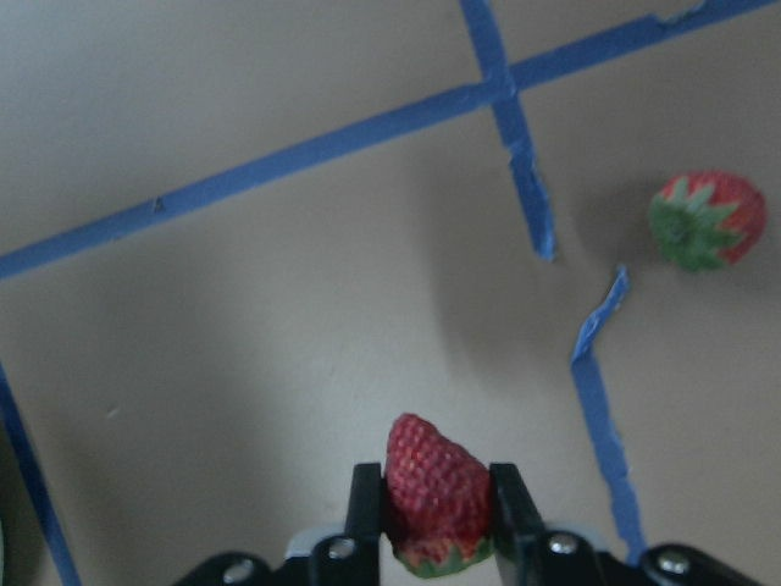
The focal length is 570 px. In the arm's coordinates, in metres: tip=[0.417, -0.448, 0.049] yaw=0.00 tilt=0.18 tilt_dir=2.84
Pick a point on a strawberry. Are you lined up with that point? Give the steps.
Strawberry: pixel (436, 490)
Going straight down, the gripper lands at: (435, 499)
Error right in the image ≈ 0.002 m
Error up in the image ≈ 0.010 m
Image right, in the arm's axes = (cos(yaw), sin(yaw)) = (cos(0.00), sin(0.00)) = (1.000, 0.000)
Image up, in the arm's axes = (-sin(yaw), cos(yaw)) = (0.000, 1.000)
Move = error right × image right + error up × image up = 0.002 × (1.000, 0.000) + 0.010 × (0.000, 1.000) = (0.002, 0.010) m
Goal = tip + move = (0.417, -0.448) + (0.002, 0.010) = (0.419, -0.438) m
Distance to move = √(0.002² + 0.010²) = 0.010 m
Lined up (within 0.02 m)? 0.010 < 0.02, so yes
